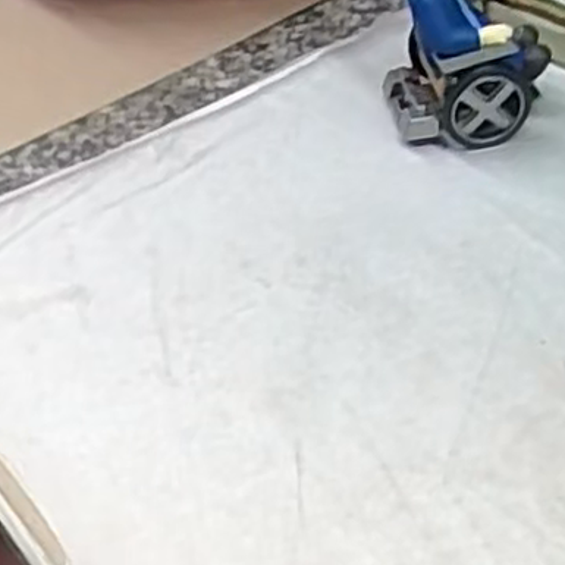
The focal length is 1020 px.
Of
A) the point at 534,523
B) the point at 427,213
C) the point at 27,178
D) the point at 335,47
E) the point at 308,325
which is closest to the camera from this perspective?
the point at 534,523

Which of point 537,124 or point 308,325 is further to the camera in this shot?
point 537,124

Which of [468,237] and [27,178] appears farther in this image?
[27,178]

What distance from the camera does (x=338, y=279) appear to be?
28.3 centimetres

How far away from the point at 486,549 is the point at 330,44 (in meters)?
0.218

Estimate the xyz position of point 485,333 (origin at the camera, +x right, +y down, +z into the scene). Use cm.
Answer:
(5.2, 1.3, 26.2)

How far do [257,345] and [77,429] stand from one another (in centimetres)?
5.0

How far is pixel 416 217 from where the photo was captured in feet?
0.990

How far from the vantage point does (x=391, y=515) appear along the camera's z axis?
8.76 inches

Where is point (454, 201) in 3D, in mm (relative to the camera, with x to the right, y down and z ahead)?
(51, -24, 305)

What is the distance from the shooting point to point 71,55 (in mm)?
425

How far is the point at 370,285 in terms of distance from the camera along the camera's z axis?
0.281 metres

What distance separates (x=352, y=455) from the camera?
0.237 meters

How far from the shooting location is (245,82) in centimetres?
36.3

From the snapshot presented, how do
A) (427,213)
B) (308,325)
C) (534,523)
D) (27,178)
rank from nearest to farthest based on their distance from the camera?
(534,523) < (308,325) < (427,213) < (27,178)

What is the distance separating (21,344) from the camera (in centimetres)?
28.2

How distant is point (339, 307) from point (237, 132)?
90 mm

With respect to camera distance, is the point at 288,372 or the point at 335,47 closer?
the point at 288,372

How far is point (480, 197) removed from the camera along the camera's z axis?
1.005ft

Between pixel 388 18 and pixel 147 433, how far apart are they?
0.203 meters

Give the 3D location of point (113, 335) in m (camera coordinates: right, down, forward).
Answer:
(-0.046, 0.014, 0.280)

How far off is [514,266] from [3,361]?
0.141 metres

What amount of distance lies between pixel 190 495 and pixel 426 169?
13.7cm
